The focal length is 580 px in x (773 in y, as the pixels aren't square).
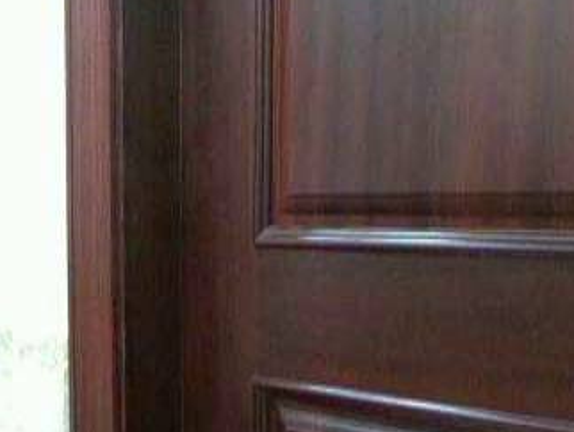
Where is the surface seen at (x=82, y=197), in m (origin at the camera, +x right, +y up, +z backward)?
(-0.225, 0.015, -0.670)

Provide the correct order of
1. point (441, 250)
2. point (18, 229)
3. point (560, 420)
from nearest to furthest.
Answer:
1. point (560, 420)
2. point (441, 250)
3. point (18, 229)

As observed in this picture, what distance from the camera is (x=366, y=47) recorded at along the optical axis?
61.8 cm

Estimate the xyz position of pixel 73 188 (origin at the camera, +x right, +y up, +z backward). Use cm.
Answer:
(-23.6, 2.2, -67.4)

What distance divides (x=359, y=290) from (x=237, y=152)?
196mm

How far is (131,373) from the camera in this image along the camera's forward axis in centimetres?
67.0

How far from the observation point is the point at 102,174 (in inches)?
25.97

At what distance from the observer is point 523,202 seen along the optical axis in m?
0.529

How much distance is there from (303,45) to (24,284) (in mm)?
407

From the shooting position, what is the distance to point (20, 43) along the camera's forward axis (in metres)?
0.781

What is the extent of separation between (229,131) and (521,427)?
16.12 inches

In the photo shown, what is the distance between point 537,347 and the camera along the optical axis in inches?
20.34

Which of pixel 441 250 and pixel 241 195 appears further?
pixel 241 195

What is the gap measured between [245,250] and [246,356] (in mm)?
93

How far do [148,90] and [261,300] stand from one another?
0.224 metres

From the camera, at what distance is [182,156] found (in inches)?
29.04

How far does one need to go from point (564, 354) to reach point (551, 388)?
0.086 ft

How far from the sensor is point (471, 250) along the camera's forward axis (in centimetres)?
55.2

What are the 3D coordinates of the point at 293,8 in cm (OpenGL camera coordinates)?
(1.0, 17.4, -66.7)

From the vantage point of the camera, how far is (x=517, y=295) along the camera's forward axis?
0.528m

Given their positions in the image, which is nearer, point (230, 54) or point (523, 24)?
point (523, 24)

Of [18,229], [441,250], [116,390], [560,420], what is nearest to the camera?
[560,420]

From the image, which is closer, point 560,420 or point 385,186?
point 560,420
